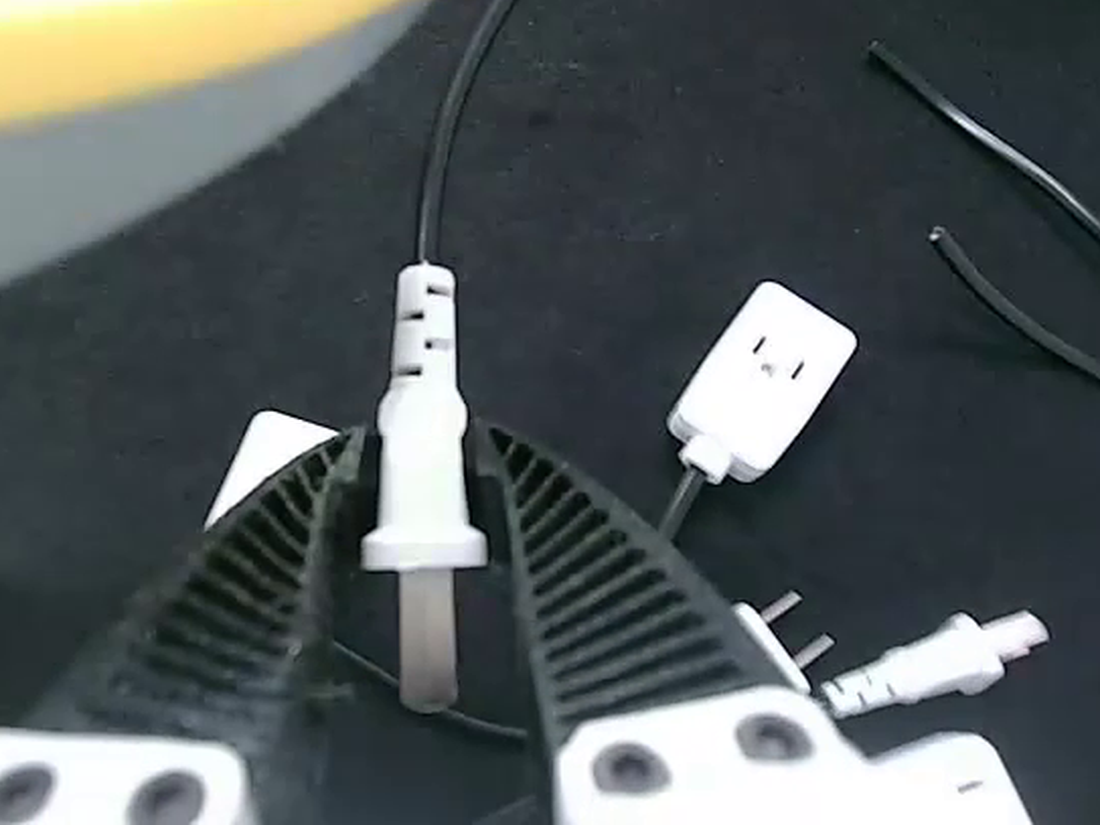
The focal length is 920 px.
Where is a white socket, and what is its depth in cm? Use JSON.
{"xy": [764, 376], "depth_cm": 24.3}
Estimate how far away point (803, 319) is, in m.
0.250
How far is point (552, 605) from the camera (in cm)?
9.5
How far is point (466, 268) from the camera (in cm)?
27.3
